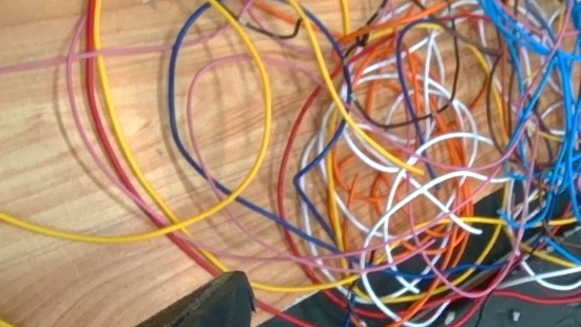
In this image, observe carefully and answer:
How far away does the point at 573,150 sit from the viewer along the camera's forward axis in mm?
329

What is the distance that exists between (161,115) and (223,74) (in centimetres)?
2.8

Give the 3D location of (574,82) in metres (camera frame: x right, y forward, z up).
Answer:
(0.150, 0.345, 0.043)

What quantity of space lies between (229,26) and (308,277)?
0.318 ft

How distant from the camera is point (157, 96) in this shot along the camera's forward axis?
9.56 inches

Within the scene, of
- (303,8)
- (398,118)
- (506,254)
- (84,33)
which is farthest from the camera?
(506,254)

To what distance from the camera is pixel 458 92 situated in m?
0.315

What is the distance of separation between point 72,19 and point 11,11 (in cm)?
1.7

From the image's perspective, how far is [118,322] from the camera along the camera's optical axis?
8.91 inches

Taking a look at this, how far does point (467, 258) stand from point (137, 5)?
0.570ft

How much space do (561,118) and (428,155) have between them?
0.093 meters

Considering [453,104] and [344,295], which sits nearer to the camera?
[344,295]

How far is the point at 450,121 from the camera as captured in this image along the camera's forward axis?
30.7 centimetres

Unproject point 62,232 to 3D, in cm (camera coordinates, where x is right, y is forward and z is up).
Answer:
(-6.7, 22.1, -2.1)

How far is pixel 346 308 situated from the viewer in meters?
0.269

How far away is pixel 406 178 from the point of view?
0.846ft

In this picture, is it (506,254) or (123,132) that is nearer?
(123,132)

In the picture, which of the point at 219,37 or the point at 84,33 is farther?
the point at 219,37

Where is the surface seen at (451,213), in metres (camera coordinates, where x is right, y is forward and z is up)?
(0.066, 0.274, -0.020)

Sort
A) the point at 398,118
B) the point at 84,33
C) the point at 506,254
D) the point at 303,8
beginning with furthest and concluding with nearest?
the point at 506,254
the point at 398,118
the point at 303,8
the point at 84,33

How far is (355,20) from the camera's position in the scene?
29.0 centimetres

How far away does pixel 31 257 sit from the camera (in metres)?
0.217

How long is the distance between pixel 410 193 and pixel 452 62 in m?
0.097
